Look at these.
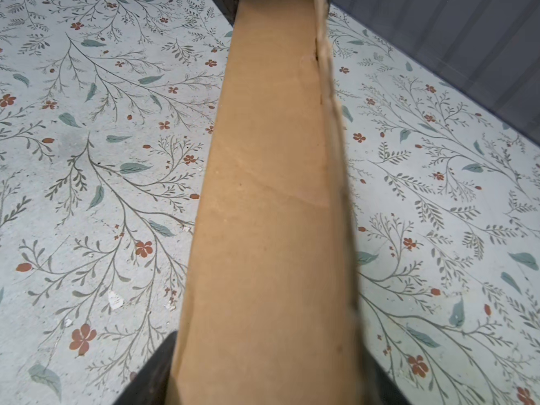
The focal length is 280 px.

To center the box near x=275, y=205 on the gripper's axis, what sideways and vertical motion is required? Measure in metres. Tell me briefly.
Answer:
That's 0.006 metres right and 0.041 metres up.
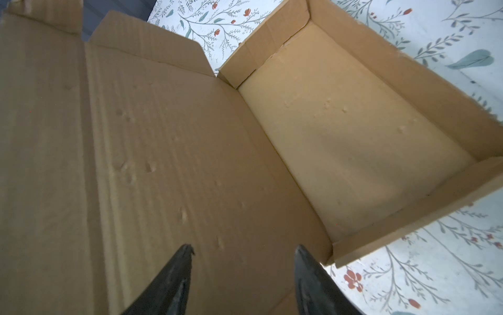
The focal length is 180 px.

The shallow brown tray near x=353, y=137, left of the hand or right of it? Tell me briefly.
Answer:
Going by the photo, right.
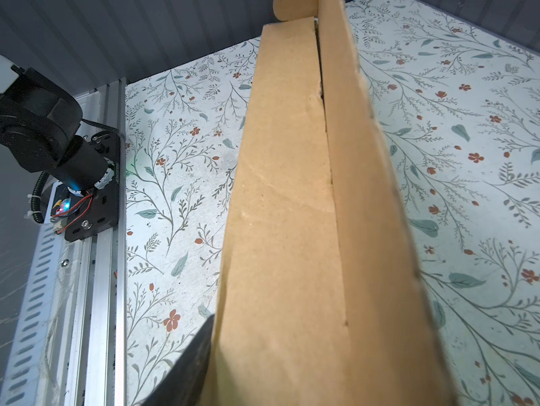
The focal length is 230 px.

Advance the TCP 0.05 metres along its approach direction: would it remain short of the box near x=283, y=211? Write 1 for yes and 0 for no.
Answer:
0
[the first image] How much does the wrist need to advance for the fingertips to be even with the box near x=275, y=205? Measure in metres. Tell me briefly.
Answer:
About 0.020 metres along the axis.
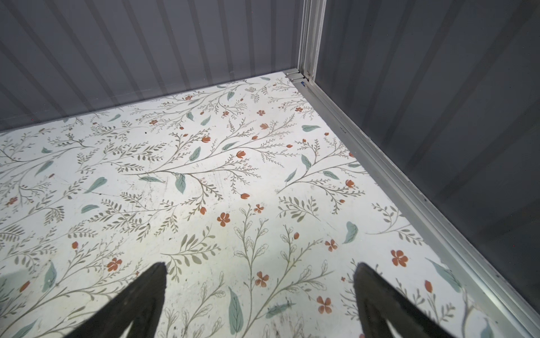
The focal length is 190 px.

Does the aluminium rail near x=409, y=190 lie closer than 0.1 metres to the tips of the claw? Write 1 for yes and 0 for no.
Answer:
0
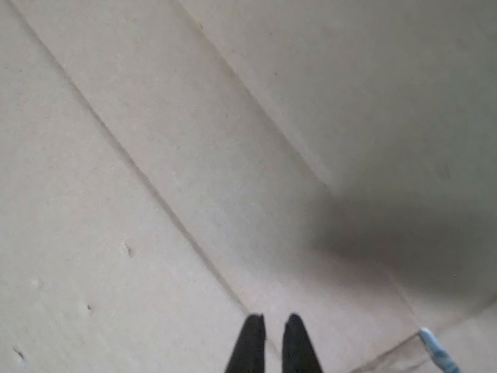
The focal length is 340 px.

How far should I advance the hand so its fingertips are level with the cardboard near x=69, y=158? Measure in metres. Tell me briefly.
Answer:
The cardboard near x=69, y=158 is 0.062 metres ahead.
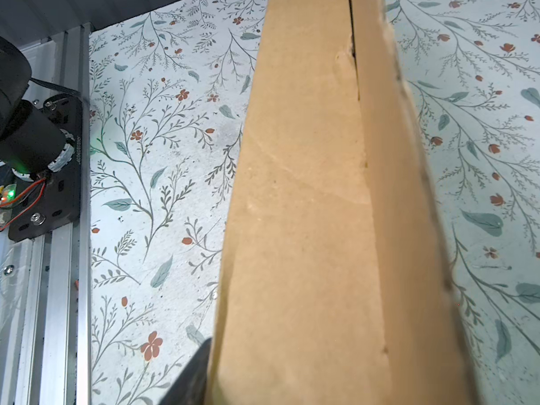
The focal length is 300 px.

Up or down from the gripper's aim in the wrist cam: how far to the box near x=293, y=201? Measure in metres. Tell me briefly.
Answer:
I'd say 0.037 metres up.
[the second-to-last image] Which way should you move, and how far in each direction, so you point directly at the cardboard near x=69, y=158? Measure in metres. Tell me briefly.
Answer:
Adjust 0.082 metres left and 0.017 metres up.
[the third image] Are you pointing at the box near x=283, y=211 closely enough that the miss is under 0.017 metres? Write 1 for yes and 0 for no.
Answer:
0
